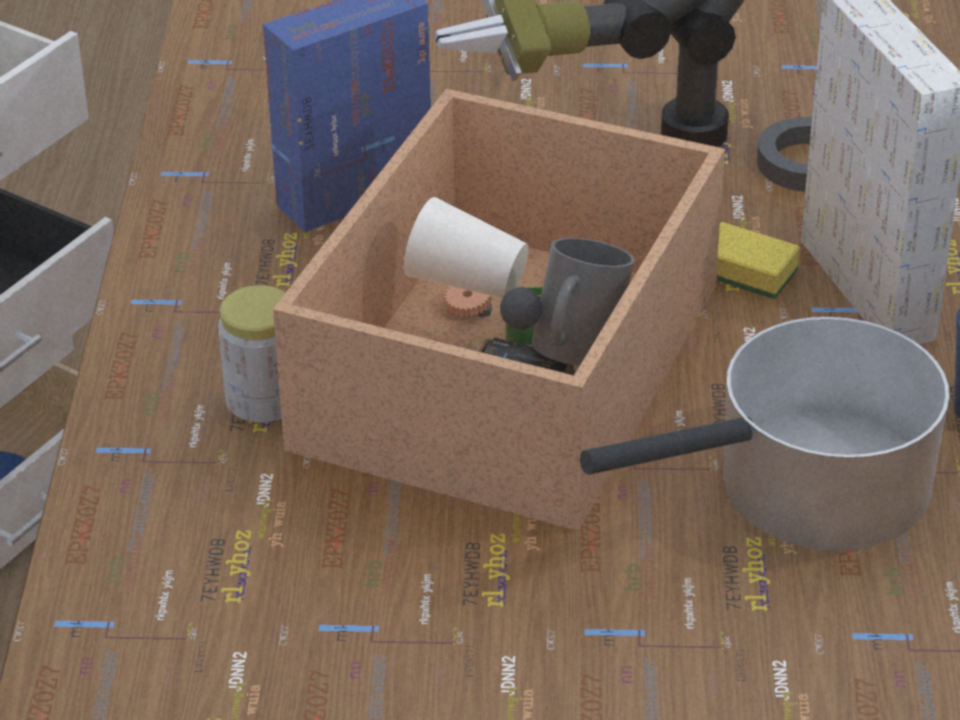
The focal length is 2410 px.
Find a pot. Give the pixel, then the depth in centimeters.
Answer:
[824, 411], 232.8 centimeters

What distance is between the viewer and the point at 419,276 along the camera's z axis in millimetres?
2341

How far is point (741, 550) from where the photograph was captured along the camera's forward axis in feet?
7.164

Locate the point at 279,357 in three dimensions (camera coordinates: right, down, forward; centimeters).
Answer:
(-18.5, -0.2, 222.5)

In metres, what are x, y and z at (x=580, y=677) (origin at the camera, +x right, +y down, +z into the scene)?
(0.086, 0.272, 2.063)

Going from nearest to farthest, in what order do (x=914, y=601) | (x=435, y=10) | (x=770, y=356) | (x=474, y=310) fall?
1. (x=914, y=601)
2. (x=770, y=356)
3. (x=474, y=310)
4. (x=435, y=10)

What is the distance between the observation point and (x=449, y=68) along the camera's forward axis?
2.827 meters

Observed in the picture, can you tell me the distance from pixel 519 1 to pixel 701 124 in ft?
0.876

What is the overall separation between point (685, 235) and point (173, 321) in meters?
0.534

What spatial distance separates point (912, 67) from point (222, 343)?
0.698 metres

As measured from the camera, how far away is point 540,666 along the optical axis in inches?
81.62

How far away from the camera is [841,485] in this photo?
83.87 inches

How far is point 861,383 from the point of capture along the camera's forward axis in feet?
7.536

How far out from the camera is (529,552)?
7.166 ft

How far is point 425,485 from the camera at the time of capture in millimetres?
2250

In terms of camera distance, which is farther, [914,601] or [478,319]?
[478,319]

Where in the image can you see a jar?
(250,353)

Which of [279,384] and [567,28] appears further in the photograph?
[567,28]

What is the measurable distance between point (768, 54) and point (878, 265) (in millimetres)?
535
